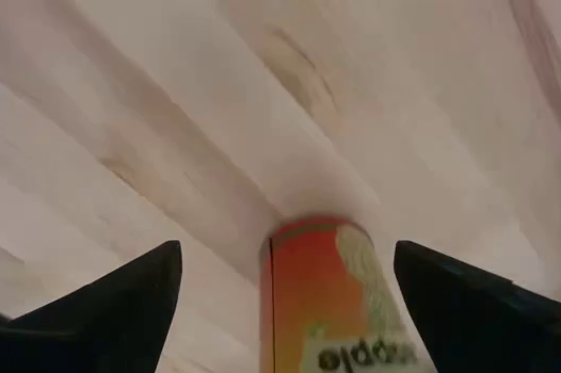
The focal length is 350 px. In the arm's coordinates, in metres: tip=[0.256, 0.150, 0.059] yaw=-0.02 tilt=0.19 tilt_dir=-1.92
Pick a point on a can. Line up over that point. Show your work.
Can: at (335, 341)
Going straight down, the gripper lands at: (291, 162)
Offset right in the picture ≈ 0.016 m
Offset up in the picture ≈ -0.036 m
Picture right, in the arm's axes = (cos(yaw), sin(yaw)) = (cos(-0.02), sin(-0.02)) = (1.000, -0.020)
Picture up, in the arm's axes = (-sin(yaw), cos(yaw)) = (0.020, 1.000)
Move = offset right · picture right + offset up · picture up = 0.016 · (1.000, -0.020) + (-0.036) · (0.020, 1.000) = (0.015, -0.036) m
Goal = tip + move = (0.256, 0.150) + (0.015, -0.036) = (0.271, 0.114) m
Distance to move = √(0.015² + (-0.036)²) = 0.039 m
Lined up to begin with (within 0.02 m)? 0.039 ≥ 0.02, so no
